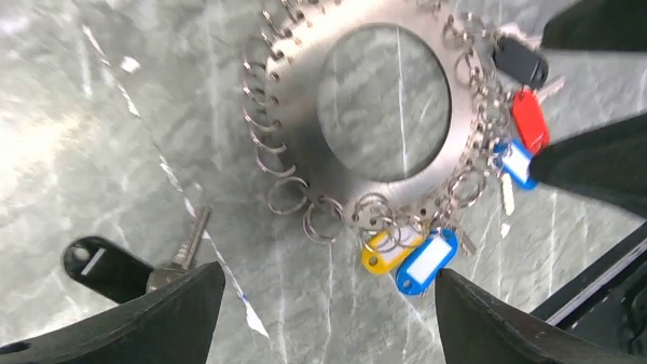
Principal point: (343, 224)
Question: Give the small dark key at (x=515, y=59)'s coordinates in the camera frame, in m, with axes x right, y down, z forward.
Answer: [0.111, -0.105, 0.269]

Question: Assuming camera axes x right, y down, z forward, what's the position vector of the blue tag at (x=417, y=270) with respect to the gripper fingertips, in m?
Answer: [0.052, 0.011, 0.112]

